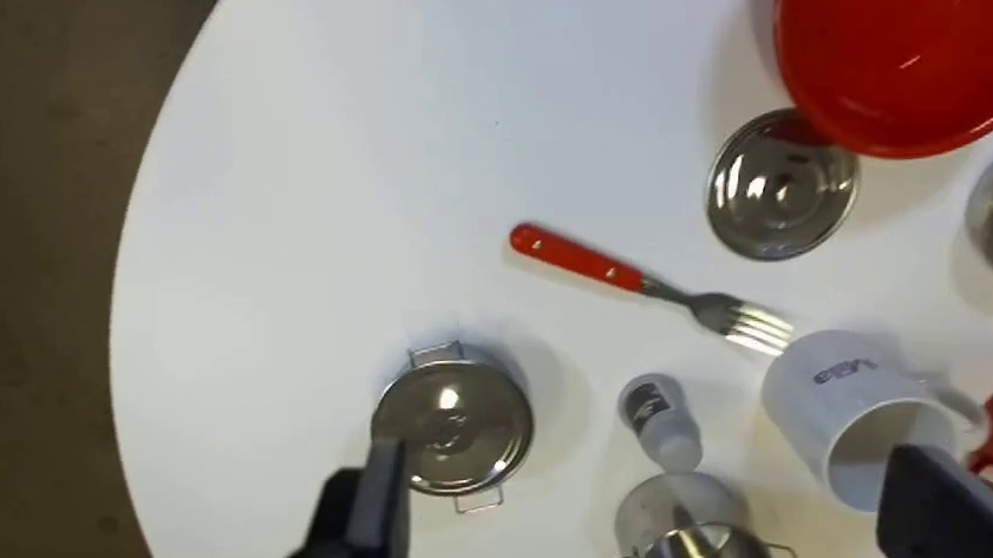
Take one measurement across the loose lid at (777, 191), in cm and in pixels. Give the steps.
True size ≈ 9.0 cm
Opposite edges: (721, 148), (832, 233)
Size in pixels = √((832 − 721)² + (233 − 148)²) = 140 px
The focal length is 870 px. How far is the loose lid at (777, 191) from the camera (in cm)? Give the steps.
Depth = focal length × true size / size in pixels = 870 × 9.0 / 140 = 55.9 cm
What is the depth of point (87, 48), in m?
1.188
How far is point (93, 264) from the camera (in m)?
1.326
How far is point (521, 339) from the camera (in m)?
0.565
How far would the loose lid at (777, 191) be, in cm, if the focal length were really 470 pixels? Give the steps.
Depth = focal length × true size / size in pixels = 470 × 9.0 / 140 = 30.2 cm
